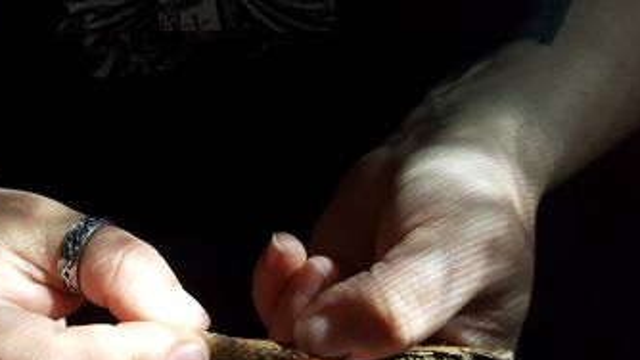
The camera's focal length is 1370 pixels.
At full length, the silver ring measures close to 2.4 cm.
